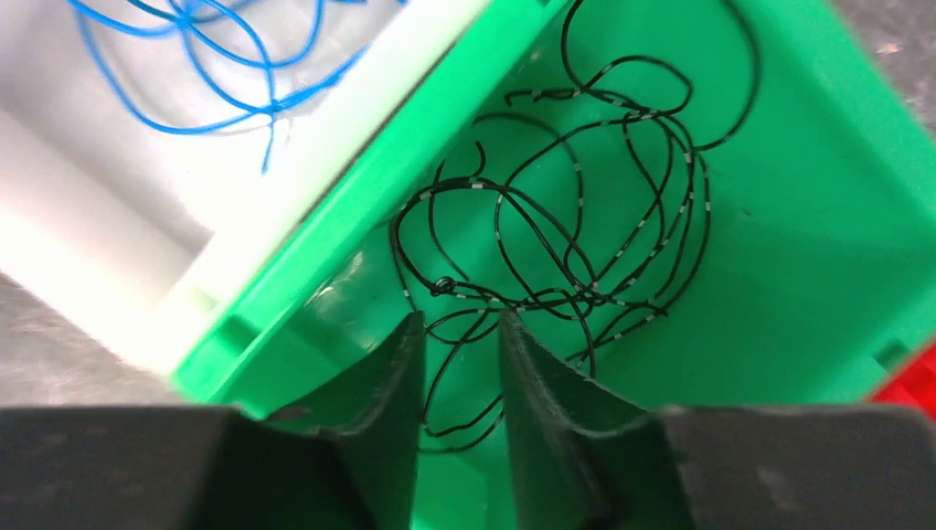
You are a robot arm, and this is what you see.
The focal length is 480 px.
What's the horizontal offset of the green bin @ (795, 254) from the tool tip in this view, in cm? Use a full sentence. Answer: In the left-right direction, the green bin @ (795, 254) is displaced from the claw by 9.7 centimeters right.
The green bin @ (795, 254) — how far ahead of the fingertips along the approach axis, in cm? Use a full sentence. Answer: The green bin @ (795, 254) lies ahead of the gripper tips, along the gripper axis, by 0.8 centimeters.
